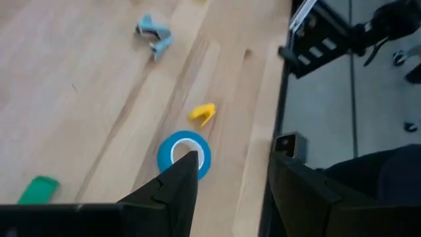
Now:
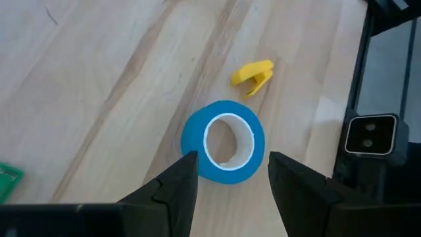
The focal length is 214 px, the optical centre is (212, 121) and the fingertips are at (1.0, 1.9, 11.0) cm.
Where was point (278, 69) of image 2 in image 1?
[221, 107]
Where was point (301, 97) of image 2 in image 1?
[239, 124]
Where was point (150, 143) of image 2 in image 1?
[137, 160]
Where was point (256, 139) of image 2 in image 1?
[205, 155]
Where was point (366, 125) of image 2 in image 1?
[283, 141]
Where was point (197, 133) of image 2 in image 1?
[166, 151]
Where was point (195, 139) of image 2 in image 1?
[165, 155]
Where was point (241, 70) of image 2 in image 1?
[194, 110]
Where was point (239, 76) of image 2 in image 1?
[193, 114]
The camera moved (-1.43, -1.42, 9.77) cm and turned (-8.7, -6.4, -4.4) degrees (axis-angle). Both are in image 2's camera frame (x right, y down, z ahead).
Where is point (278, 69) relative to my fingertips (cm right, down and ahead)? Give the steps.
In image 1: (221, 107)
Lens distortion: small
With the camera's turn undone = (221, 107) rotated by (8.7, 6.4, 4.4) degrees = (248, 75)
Parallax in x = 248 - 278 = -30 px
Pixels from centre = 248 - 212 = 36 px
Depth = (focal length · move right - pixels from centre · move ahead) / parallax = (214 · (-1.43) - 36 · 9.77) / (-30) = (-306.02 - 351.72) / (-30) = -657.74 / (-30) = 21.9 cm
Right of the camera = (x - centre x) · depth / focal length = (278 - 212) · 21.9 / 214 = 6.8 cm
Down from the camera = (y - centre y) · depth / focal length = (69 - 121) · 21.9 / 214 = -5.3 cm
Offset = (right, down, depth) - fingertips = (6.8, -5.3, 21.9) - (1.0, 1.9, 11.0) = (5.8, -7.2, 10.9) cm
If I closed now, would that point be between the fingertips? no
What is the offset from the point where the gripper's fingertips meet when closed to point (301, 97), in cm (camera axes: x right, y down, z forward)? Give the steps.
In image 1: (239, 124)
Lens distortion: small
With the camera's turn undone = (239, 124) rotated by (8.7, 6.4, 4.4) degrees = (265, 94)
Parallax in x = 265 - 301 = -36 px
Pixels from centre = 265 - 212 = 53 px
Depth = (focal length · move right - pixels from centre · move ahead) / parallax = (214 · (-1.43) - 53 · 9.77) / (-36) = (-306.02 - 517.81) / (-36) = -823.83 / (-36) = 22.9 cm
Right of the camera = (x - centre x) · depth / focal length = (301 - 212) · 22.9 / 214 = 9.5 cm
Down from the camera = (y - centre y) · depth / focal length = (97 - 121) · 22.9 / 214 = -2.6 cm
Offset = (right, down, depth) - fingertips = (9.5, -2.6, 22.9) - (1.0, 1.9, 11.0) = (8.5, -4.5, 11.9) cm
If I closed now, would that point be between the fingertips? no
